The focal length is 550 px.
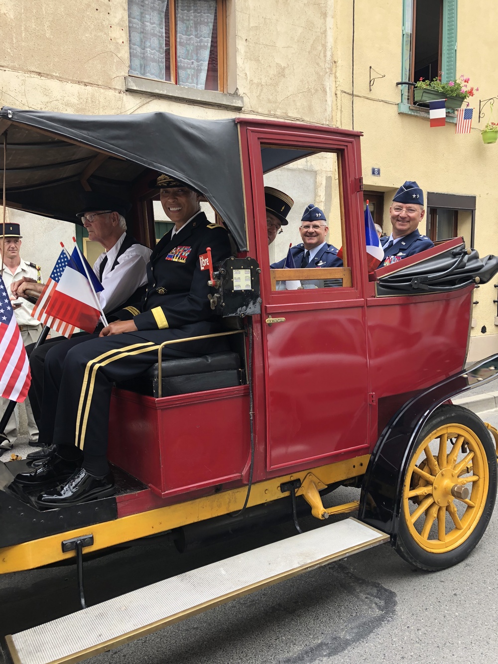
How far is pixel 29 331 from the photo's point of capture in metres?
5.58

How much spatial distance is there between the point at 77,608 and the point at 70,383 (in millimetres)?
1309

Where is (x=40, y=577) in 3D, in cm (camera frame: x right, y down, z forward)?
(-123, 144, 323)

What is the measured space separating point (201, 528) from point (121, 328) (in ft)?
3.45

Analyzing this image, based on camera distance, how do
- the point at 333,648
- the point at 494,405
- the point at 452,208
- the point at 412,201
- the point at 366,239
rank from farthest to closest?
the point at 452,208 → the point at 494,405 → the point at 412,201 → the point at 366,239 → the point at 333,648

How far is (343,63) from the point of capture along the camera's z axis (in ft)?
26.7

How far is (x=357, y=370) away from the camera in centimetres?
291

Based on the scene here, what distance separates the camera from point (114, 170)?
3631mm

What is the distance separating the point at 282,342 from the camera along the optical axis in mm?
2633

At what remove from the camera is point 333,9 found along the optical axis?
7.97 meters

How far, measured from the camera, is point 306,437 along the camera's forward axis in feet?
9.03

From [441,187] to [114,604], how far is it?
903cm

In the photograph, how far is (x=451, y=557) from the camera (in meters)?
3.14

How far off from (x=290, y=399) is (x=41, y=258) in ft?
14.4

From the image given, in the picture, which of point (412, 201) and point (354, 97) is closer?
point (412, 201)

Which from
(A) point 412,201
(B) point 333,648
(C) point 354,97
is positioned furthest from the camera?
(C) point 354,97

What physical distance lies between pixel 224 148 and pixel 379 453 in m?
1.76

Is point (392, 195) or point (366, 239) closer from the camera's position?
point (366, 239)

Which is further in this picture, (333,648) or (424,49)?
(424,49)

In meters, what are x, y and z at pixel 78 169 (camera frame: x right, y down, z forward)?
(-1.04, -1.00, 3.37)

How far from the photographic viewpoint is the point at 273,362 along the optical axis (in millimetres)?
2607

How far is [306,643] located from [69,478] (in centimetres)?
133

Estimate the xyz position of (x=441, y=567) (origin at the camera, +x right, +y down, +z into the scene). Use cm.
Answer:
(109, 133, 310)
